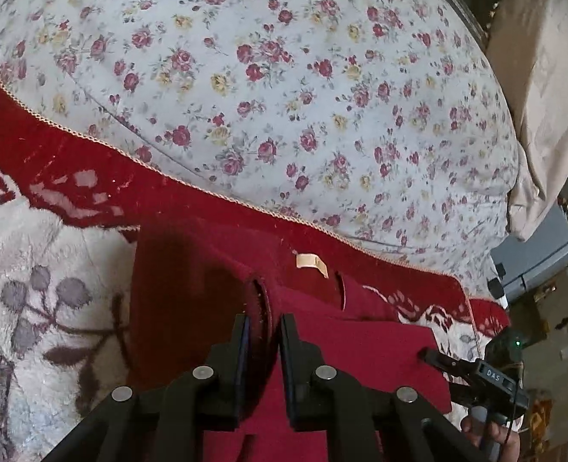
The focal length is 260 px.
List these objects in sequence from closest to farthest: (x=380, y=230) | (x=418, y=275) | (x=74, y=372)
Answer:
(x=74, y=372) < (x=380, y=230) < (x=418, y=275)

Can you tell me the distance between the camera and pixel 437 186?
0.510 m

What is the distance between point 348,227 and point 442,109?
0.306 meters

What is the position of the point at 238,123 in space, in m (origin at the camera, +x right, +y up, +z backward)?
(-0.053, 0.132, -0.303)

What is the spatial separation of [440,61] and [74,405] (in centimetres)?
63.6

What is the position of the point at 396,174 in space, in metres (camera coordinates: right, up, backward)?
(0.198, 0.102, -0.431)

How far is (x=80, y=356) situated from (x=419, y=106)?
1.827ft

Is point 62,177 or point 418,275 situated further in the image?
point 418,275

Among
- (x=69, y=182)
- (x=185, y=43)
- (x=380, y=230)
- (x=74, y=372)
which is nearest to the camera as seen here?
(x=74, y=372)

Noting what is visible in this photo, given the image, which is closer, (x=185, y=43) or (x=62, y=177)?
(x=62, y=177)

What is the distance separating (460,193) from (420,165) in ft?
0.699

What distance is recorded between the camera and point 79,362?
11.5cm

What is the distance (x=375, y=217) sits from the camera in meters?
0.440

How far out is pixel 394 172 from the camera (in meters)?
0.428

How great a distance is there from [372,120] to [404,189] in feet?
0.484

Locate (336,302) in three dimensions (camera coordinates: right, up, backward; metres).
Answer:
(0.064, -0.085, -0.307)

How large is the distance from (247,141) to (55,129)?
251 millimetres

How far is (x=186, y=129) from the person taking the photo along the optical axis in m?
0.285

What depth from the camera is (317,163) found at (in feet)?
1.185

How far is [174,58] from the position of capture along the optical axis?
0.244m

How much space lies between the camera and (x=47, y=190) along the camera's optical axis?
0.168 metres

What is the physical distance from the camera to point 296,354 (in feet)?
0.278
